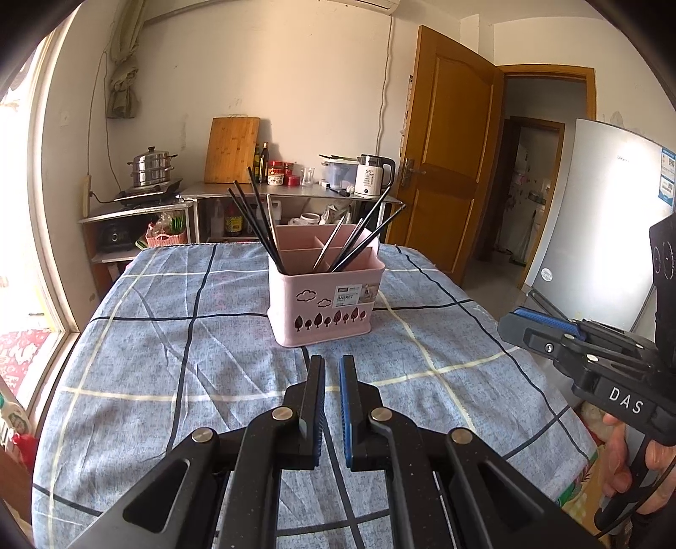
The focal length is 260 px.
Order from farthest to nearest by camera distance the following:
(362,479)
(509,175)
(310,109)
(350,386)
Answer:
(509,175) > (310,109) > (362,479) > (350,386)

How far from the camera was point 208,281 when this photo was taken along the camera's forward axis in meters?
0.457

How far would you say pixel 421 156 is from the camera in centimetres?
134.8

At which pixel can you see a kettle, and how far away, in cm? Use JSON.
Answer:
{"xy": [374, 175], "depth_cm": 125.8}

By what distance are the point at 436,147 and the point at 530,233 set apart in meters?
2.946

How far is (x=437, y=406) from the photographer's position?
0.280 metres

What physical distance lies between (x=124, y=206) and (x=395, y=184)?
1.559 m

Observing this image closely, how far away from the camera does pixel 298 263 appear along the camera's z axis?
33.3cm

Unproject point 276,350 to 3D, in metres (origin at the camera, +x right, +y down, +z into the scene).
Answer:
(-0.076, 0.072, 0.332)

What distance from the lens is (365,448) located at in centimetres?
6.8

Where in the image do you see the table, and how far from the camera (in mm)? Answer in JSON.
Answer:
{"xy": [168, 359], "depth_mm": 284}

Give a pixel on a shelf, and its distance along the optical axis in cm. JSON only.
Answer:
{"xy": [292, 192], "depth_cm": 128.6}

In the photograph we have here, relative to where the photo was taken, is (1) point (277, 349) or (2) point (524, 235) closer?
(1) point (277, 349)

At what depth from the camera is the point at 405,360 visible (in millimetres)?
347

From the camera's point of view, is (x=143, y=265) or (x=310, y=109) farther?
(x=310, y=109)

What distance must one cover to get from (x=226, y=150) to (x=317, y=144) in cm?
59.0

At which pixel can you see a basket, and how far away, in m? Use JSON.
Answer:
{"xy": [325, 304], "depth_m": 0.339}

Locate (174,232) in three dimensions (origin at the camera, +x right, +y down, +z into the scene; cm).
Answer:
(-82.7, -32.8, 113.1)

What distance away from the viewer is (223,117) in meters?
1.228

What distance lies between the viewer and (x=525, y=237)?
311.9 cm

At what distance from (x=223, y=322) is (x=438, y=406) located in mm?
320
